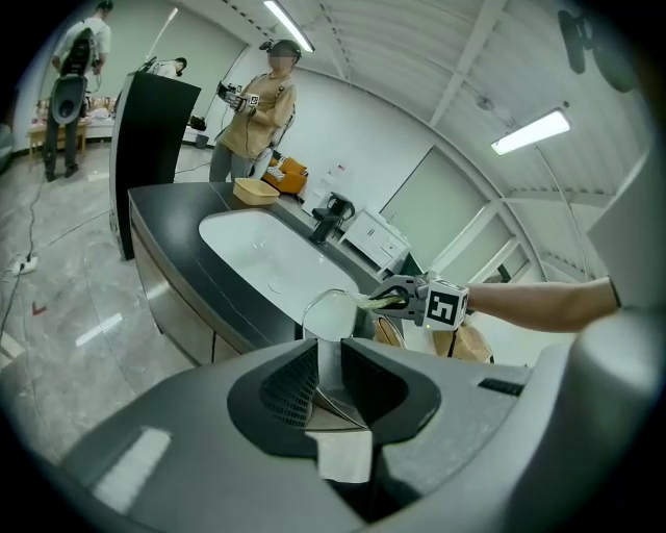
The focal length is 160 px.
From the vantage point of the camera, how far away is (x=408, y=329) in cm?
211.0

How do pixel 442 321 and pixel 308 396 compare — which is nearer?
pixel 308 396

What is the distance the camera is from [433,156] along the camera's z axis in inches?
94.05

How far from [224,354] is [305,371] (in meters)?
0.311

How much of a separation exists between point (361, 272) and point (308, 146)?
340.2 centimetres

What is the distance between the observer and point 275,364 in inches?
2.71

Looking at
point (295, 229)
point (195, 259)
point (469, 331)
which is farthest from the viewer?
point (469, 331)

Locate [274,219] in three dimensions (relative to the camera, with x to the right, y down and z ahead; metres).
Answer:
(-0.205, -0.154, 0.531)

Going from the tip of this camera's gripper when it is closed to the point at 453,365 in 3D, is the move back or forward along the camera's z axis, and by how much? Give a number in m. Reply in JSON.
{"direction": "back", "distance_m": 0.056}

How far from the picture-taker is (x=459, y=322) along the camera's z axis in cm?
22.2

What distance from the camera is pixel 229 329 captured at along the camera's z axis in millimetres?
194

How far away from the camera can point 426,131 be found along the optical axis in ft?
7.278

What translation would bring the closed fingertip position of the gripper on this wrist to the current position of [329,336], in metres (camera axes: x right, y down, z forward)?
(-0.012, 0.090, 0.175)

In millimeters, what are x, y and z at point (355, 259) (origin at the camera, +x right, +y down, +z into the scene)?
(424, -46, 2759)

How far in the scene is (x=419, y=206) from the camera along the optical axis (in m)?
2.781

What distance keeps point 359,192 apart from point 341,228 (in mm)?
823

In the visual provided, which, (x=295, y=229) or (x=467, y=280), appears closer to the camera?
(x=295, y=229)

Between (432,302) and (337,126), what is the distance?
143.84 inches

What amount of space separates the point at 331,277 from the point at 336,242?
2358 millimetres

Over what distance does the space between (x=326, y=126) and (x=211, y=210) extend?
11.491ft

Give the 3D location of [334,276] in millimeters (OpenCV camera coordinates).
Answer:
(10, 46, 511)

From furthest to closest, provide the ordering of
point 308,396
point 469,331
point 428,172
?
point 428,172 → point 469,331 → point 308,396

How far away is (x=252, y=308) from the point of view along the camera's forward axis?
23.5cm

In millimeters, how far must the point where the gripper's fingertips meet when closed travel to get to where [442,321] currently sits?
230

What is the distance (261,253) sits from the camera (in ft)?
1.716

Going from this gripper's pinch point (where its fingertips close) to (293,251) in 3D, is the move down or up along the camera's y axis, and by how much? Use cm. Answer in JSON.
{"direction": "up", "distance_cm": 9.2}

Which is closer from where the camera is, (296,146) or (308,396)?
(308,396)
